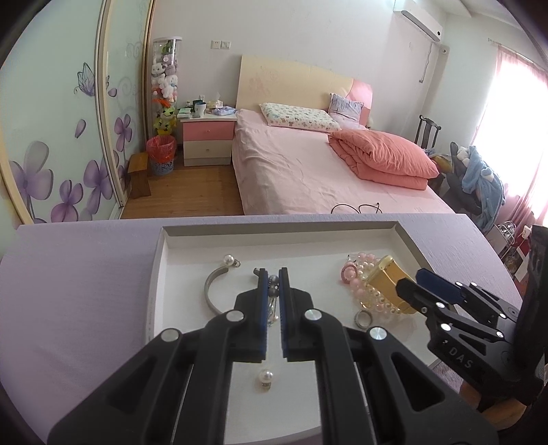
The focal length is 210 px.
- Is the spot at pixel (444, 188) at less than 29 inches from the camera? Reply YES or NO.
= NO
- Is the spot at pixel (169, 92) further away from the camera than the spot at pixel (329, 201)? Reply YES or NO.
= YES
- Do you think the spot at pixel (267, 247) or the spot at pixel (178, 271) is closer to the camera?
= spot at pixel (178, 271)
- In the actual world, the spot at pixel (340, 371) is how far from the spot at pixel (178, 271)? In inches, please. Just the number.
= 7.6
- distance the spot at pixel (444, 188) and the spot at pixel (267, 247)
In inches, please. Just the number.
= 99.9
- Given the spot at pixel (340, 371) and the spot at pixel (138, 136), return the one farther from the camera.
= spot at pixel (138, 136)
